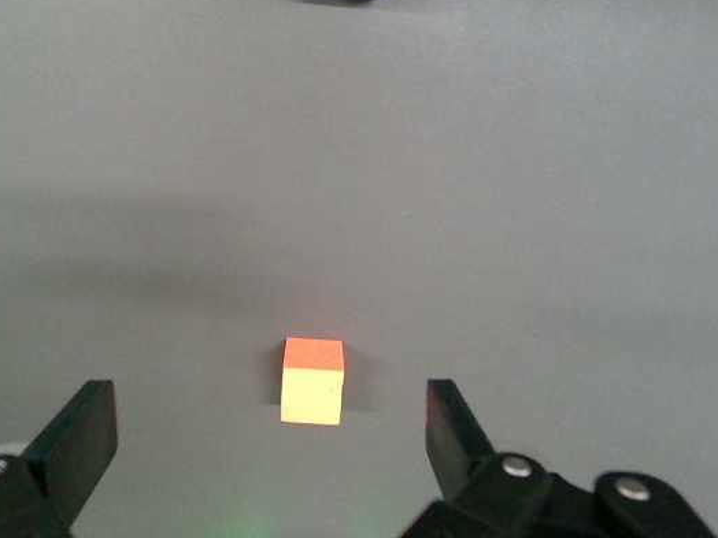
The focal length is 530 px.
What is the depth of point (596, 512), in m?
0.097
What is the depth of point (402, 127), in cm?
50.6
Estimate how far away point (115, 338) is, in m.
0.575
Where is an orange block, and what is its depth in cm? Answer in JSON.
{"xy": [311, 360], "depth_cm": 52.8}
